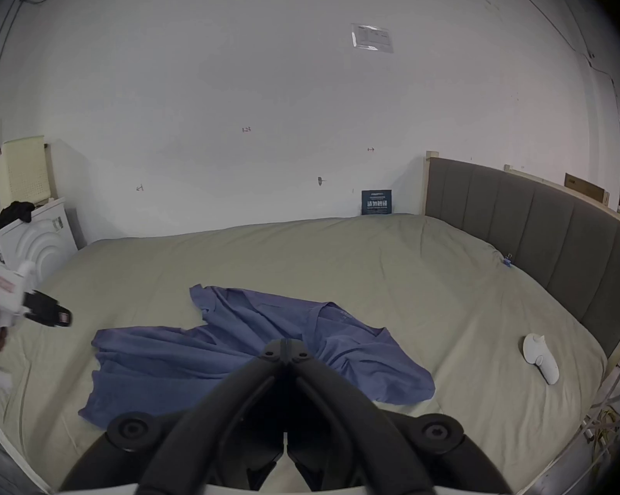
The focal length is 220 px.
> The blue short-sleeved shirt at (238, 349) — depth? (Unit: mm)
354mm
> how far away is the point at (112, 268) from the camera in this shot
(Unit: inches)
25.6in
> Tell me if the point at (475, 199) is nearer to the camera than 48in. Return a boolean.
true
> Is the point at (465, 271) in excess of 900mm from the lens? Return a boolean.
false
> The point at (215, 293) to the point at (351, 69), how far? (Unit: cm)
114.0cm
